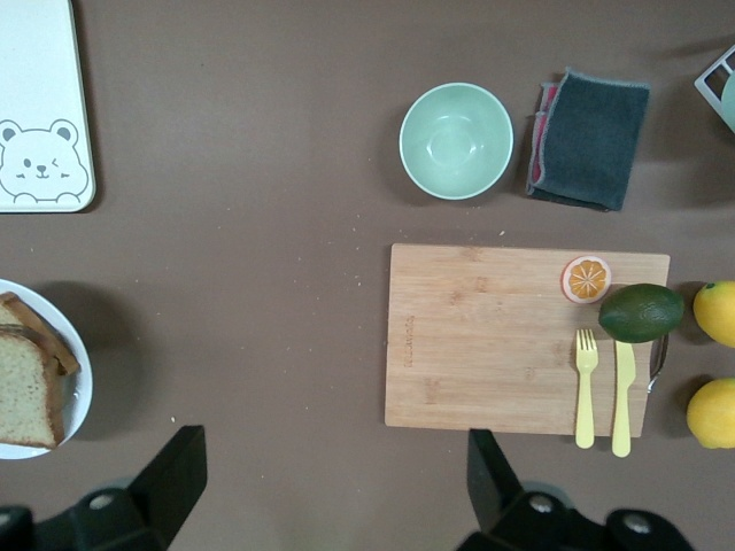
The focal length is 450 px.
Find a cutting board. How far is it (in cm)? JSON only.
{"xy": [504, 344], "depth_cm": 54.8}
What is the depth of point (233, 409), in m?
0.60
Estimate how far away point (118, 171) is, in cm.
54.9
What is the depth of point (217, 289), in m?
0.57
